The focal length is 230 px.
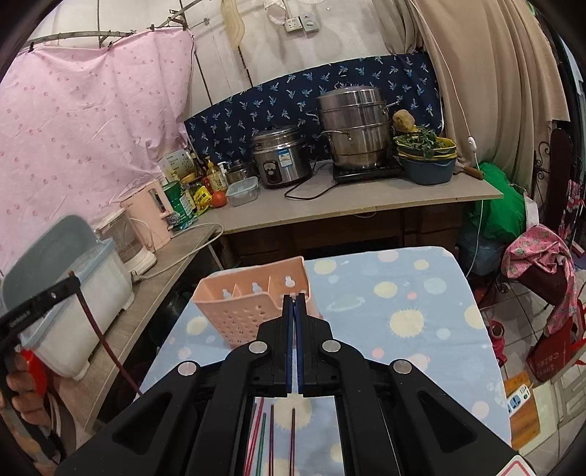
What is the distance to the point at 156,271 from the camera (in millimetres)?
630

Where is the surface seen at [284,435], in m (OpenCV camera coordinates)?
(-0.015, 0.274, 0.244)

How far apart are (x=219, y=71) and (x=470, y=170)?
1.428 meters

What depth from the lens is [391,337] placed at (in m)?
0.333

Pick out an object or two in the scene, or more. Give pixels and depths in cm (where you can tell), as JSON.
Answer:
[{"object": "pink perforated basket", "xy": [237, 314], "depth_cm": 33.2}, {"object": "rice cooker", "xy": [281, 157], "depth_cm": 92.0}, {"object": "kettle", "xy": [125, 241], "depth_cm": 64.7}, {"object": "spotted blue tablecloth", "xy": [402, 322], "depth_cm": 34.9}, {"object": "white dish bin", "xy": [73, 322]}]

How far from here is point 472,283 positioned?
90.6cm

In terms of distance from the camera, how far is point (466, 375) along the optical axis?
0.223 m

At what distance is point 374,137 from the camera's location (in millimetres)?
739

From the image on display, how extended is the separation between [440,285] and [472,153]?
2.262 ft

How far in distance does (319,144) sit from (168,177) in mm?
863

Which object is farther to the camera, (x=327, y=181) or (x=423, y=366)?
(x=327, y=181)

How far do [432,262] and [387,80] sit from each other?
0.975 m

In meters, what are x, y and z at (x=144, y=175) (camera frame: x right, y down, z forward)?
(-0.734, -0.347, 0.899)

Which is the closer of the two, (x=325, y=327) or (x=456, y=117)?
(x=325, y=327)

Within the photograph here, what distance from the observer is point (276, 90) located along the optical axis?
0.975 meters

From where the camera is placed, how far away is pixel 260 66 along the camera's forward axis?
98.5cm

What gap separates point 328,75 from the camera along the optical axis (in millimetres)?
889

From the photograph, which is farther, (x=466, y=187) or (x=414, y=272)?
(x=466, y=187)
